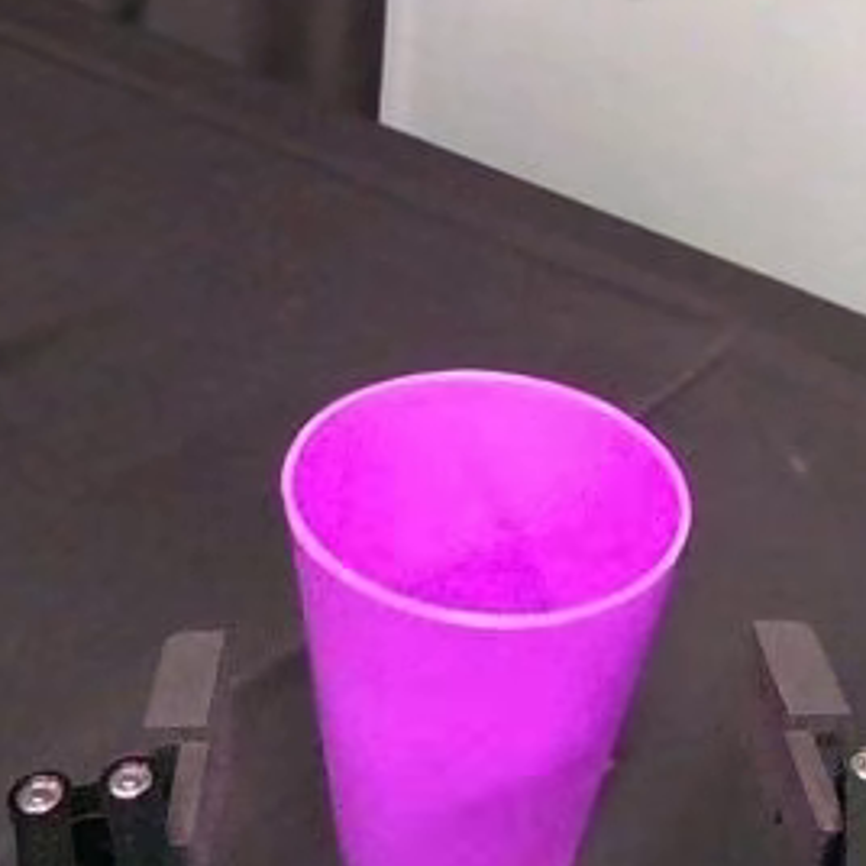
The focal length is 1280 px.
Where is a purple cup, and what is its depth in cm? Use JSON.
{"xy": [492, 518], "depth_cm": 23.8}
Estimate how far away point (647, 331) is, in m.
0.409
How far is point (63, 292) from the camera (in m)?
0.415
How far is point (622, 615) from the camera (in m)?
0.179
